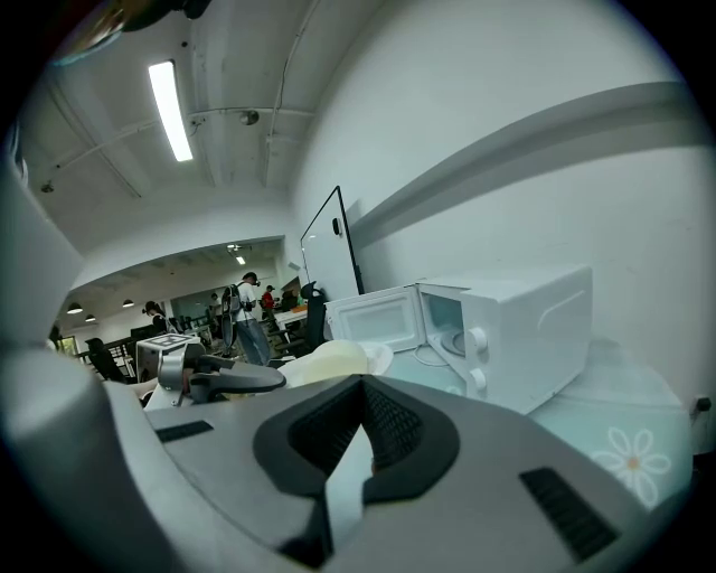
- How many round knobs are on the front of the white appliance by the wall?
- Two knobs
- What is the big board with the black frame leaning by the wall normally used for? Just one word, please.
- Writing
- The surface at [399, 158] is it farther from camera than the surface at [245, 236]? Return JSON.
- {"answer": false}
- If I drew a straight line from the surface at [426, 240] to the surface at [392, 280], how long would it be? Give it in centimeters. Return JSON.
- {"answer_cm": 42.1}
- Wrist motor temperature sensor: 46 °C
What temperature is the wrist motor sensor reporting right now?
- The wrist motor sensor is reporting 46 °C.
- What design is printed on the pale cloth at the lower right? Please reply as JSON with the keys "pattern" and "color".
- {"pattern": "flower", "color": "white"}
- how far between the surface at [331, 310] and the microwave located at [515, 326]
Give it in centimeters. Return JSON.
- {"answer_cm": 57.2}
